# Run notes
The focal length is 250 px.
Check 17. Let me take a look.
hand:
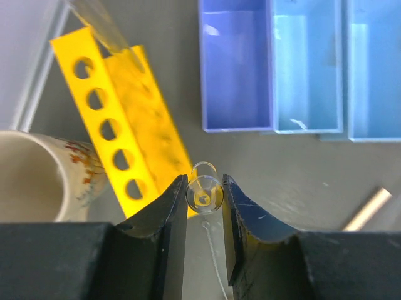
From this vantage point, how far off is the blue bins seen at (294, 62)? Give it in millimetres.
330 millimeters

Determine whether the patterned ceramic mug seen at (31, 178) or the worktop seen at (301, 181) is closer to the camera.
the patterned ceramic mug

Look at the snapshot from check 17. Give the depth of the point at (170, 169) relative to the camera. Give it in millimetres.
316 millimeters

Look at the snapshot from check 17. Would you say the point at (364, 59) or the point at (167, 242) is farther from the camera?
the point at (364, 59)

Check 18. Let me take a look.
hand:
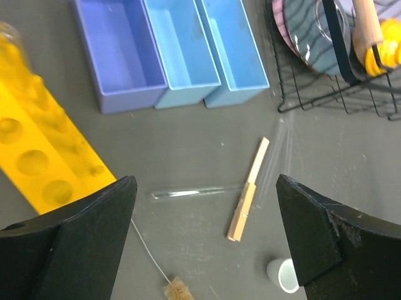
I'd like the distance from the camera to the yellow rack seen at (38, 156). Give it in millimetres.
203 millimeters

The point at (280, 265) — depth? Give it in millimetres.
349 millimeters

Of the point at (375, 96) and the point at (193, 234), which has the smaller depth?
the point at (193, 234)

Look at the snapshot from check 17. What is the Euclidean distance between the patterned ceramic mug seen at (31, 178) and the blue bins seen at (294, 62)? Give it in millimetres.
352 millimeters

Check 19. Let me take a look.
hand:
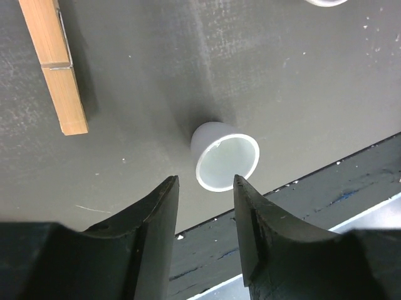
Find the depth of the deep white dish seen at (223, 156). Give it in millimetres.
180 millimeters

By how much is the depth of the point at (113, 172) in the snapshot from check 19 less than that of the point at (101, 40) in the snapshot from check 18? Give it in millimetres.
156 millimeters

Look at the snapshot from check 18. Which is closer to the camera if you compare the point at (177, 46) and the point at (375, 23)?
the point at (375, 23)

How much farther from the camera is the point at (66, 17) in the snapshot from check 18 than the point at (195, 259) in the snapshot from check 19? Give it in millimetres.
60 millimeters

